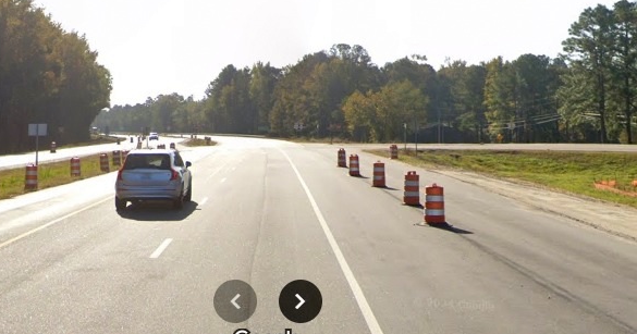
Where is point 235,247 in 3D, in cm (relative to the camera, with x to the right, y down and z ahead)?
(-154, 150, 1340)

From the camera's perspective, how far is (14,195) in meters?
26.7

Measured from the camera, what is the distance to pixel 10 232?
16037mm

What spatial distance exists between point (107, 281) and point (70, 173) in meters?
30.7

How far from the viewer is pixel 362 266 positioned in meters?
11.5

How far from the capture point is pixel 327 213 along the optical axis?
19.3 meters

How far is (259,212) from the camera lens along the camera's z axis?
1960 cm

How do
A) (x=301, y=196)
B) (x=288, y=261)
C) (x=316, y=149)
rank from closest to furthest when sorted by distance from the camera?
1. (x=288, y=261)
2. (x=301, y=196)
3. (x=316, y=149)

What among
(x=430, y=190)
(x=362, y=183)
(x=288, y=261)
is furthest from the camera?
(x=362, y=183)

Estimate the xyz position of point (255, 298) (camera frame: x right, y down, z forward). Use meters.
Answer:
(-0.79, 1.66, 9.04)

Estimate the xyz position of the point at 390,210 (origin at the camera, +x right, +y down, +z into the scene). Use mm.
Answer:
(2055, 1242, 20322)

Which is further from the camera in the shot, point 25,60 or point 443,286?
point 25,60

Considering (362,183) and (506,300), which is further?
(362,183)

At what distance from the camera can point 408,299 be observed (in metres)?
9.05

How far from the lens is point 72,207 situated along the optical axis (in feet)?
71.3

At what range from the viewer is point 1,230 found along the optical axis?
54.0 feet

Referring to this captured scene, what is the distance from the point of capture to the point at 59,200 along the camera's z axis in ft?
79.4

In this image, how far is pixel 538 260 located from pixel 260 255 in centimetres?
484

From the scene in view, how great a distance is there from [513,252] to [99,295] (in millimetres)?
7495

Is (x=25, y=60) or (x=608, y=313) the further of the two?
(x=25, y=60)

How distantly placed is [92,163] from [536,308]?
1800 inches

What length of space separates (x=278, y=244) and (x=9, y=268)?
4.71m

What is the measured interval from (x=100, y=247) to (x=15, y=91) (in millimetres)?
73361
